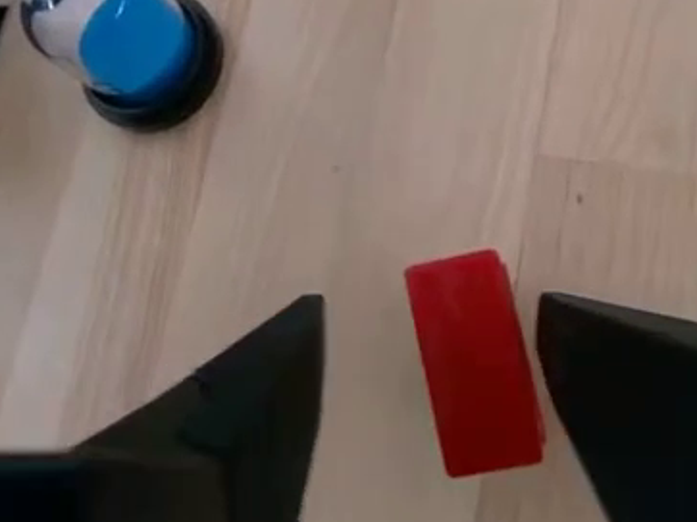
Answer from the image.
I need the width of the small red block.
1.7 cm.
What length does the small red block have?
(A) 31.1 cm
(B) 7.1 cm
(C) 3.4 cm
(D) 14.9 cm
C
